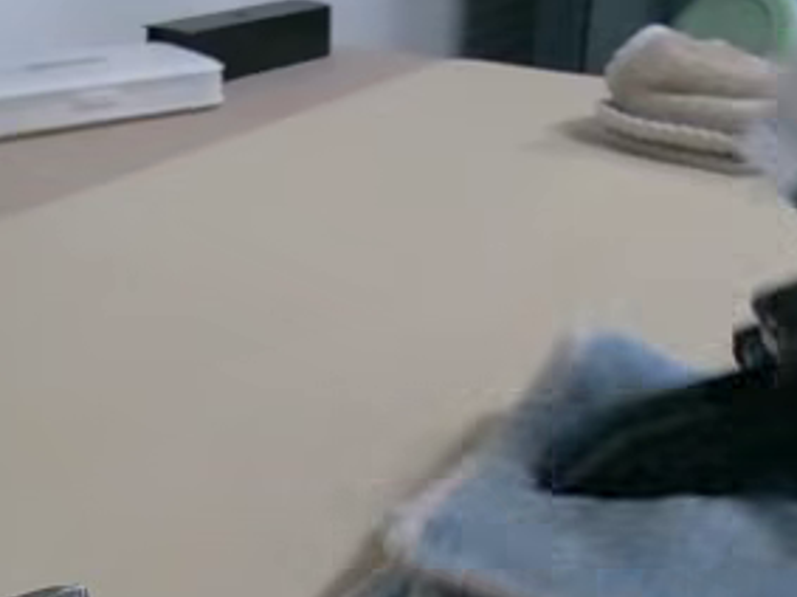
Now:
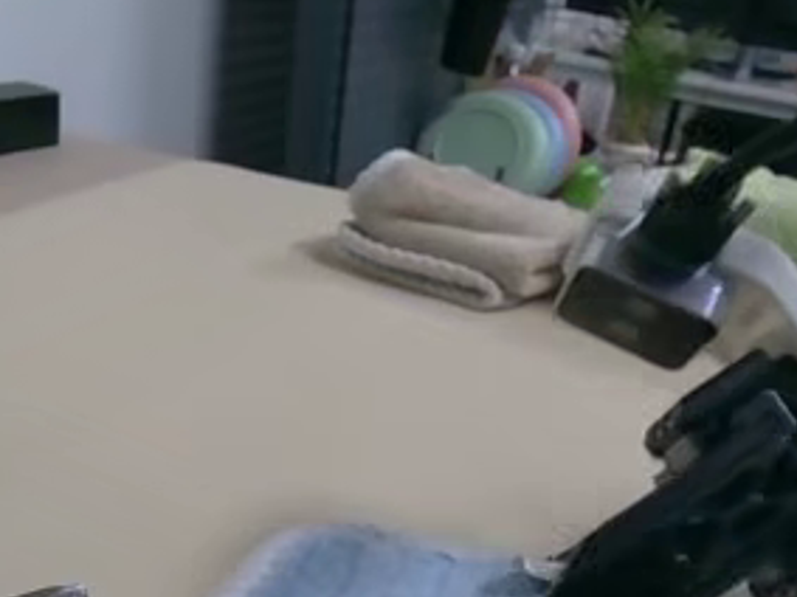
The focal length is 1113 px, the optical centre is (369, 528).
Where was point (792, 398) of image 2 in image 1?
moved
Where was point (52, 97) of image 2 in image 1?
[323, 10]
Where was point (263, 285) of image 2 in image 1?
[528, 163]
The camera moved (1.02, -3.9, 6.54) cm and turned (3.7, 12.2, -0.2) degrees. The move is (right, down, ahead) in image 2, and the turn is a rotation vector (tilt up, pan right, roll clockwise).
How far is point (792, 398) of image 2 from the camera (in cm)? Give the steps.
Match in image 1: it moved, so can't triangulate
Depth: about 27.0 cm
